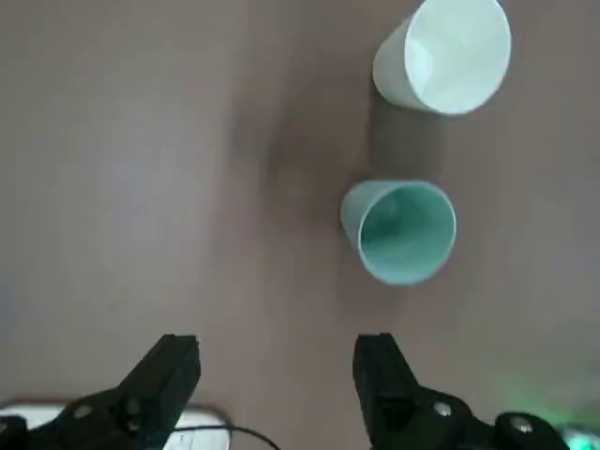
What's the range from the camera to the green cup at pixel [401, 231], in centimetres? Answer: Approximately 32.5 cm.
What's the range from the camera to the point at [42, 124], in centimetres? Answer: Approximately 27.1 cm.
What's the range from the camera to the point at [21, 207], in centimetres? Answer: Approximately 28.3 cm.
